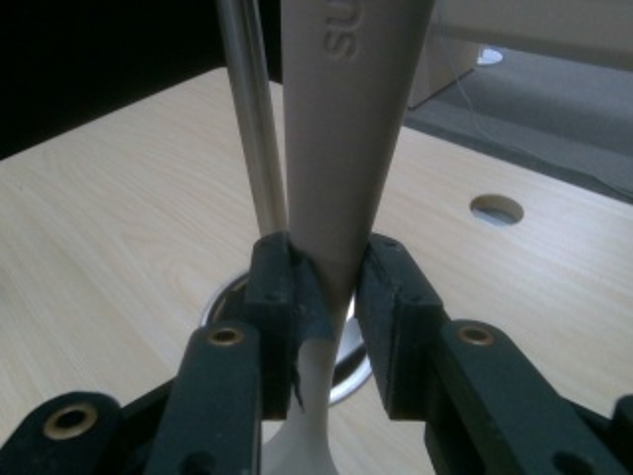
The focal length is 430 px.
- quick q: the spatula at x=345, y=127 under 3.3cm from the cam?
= no
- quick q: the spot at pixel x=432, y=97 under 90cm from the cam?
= no
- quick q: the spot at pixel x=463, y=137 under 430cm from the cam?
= yes
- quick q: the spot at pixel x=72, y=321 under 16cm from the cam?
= no
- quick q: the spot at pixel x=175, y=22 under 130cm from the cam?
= yes
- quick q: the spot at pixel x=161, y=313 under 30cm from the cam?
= no
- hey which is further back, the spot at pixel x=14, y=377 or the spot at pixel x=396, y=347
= spot at pixel x=14, y=377
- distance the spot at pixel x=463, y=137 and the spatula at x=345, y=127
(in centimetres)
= 183.6
